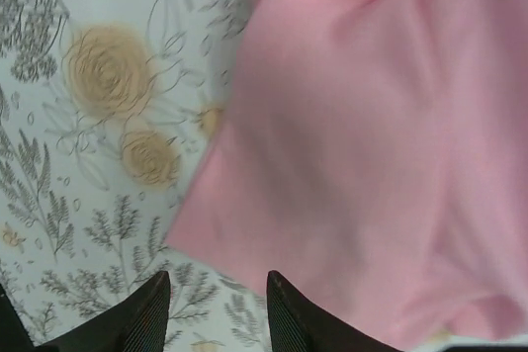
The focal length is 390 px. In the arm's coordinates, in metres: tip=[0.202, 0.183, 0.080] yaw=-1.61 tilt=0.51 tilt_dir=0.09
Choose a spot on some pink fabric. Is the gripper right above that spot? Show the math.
Pink fabric: pixel (373, 96)
Where the gripper would land: (226, 226)
Error right in the image ≈ 0.058 m
Error up in the image ≈ 0.065 m
Image right, in the arm's axes = (cos(yaw), sin(yaw)) = (cos(-1.61), sin(-1.61)) = (-0.039, -0.999)
Image up, in the arm's axes = (-sin(yaw), cos(yaw)) = (0.999, -0.039)
Move = error right × image right + error up × image up = 0.058 × (-0.039, -0.999) + 0.065 × (0.999, -0.039) = (0.063, -0.060) m
New position = tip + move = (0.202, 0.183) + (0.063, -0.060) = (0.265, 0.123) m
Length of the move = √(0.063² + (-0.060)²) = 0.087 m
Lined up (within 0.02 m)? 0.087 ≥ 0.02, so no
